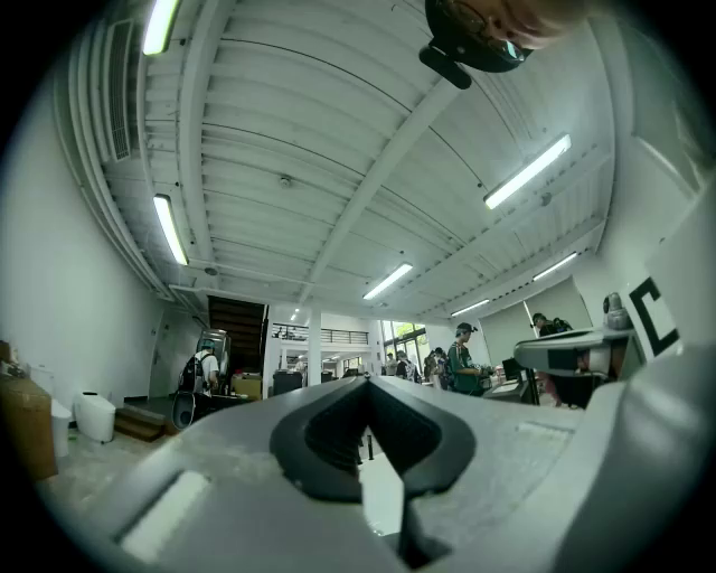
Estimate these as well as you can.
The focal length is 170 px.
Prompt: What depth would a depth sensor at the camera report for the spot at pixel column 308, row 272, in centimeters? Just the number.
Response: 272

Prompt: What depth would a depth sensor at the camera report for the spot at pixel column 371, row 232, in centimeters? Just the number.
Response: 205

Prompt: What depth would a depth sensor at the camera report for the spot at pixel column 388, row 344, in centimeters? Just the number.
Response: 530

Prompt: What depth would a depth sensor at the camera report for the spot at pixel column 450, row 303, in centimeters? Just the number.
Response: 437

